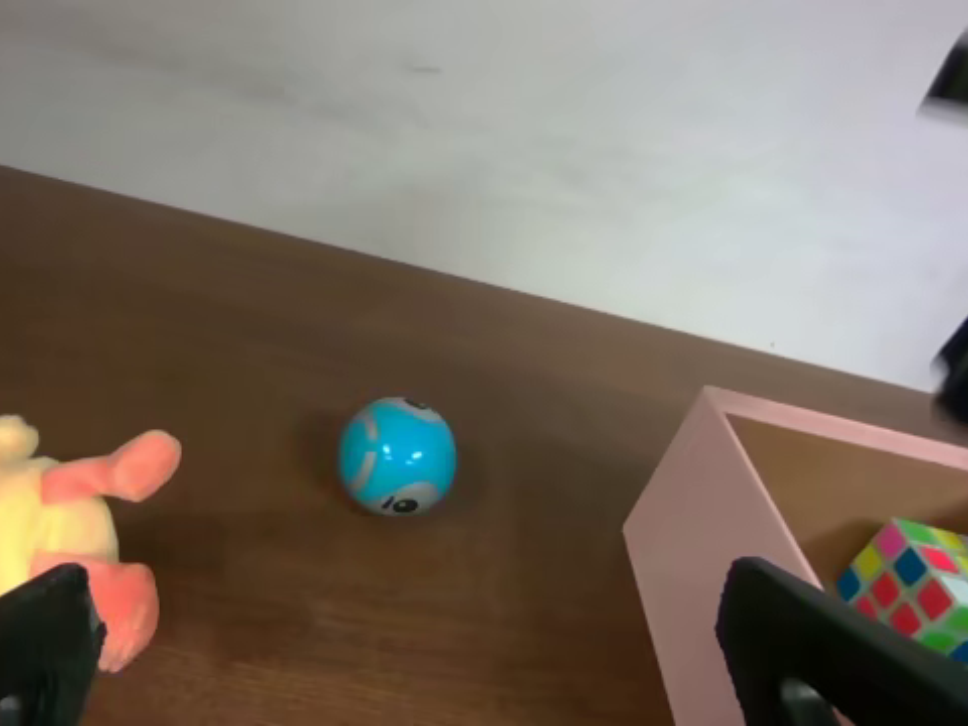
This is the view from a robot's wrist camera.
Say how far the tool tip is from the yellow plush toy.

189 mm

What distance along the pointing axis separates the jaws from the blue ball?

188 mm

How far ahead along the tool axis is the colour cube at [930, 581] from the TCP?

163 mm

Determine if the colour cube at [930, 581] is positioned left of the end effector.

nope

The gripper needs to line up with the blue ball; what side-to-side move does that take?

8 mm left

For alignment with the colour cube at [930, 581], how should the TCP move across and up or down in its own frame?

247 mm right, then 158 mm down

